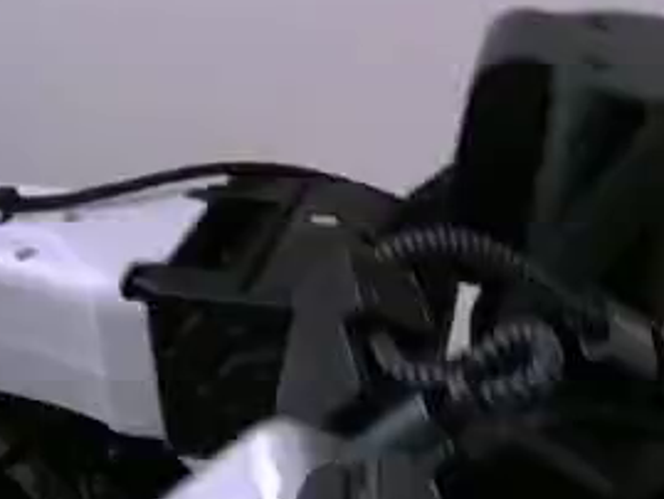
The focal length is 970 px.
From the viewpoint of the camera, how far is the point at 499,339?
0.152 meters

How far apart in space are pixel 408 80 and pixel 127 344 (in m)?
0.613

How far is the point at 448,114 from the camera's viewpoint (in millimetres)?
847

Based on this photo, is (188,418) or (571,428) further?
(188,418)

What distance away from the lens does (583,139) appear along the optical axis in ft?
0.675

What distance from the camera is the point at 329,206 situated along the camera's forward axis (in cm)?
27.7

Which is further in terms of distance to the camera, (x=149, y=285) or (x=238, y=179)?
(x=238, y=179)

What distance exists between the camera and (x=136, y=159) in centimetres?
85.6

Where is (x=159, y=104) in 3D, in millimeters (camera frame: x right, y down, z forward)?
(-150, -126, 840)

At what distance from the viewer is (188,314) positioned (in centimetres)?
24.9

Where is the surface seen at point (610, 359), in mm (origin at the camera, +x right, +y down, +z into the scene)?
(55, 21, 192)

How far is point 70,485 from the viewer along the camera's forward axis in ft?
6.964

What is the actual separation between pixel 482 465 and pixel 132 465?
201.7 cm

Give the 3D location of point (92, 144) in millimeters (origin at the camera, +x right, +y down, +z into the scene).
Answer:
(-210, -93, 851)

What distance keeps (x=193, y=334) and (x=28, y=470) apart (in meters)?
2.003

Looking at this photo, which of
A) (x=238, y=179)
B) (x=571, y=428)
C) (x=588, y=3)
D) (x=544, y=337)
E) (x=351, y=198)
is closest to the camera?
(x=544, y=337)

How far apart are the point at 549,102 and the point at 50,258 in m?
0.141

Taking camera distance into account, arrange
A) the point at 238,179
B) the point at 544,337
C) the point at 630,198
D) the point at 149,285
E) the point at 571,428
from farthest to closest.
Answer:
1. the point at 238,179
2. the point at 149,285
3. the point at 630,198
4. the point at 571,428
5. the point at 544,337

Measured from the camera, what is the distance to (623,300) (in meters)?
0.219

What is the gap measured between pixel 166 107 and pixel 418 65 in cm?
22.2

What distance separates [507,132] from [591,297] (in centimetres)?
4.2

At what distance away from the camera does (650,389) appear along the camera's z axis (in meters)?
0.202

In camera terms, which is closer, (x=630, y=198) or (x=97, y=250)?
(x=630, y=198)
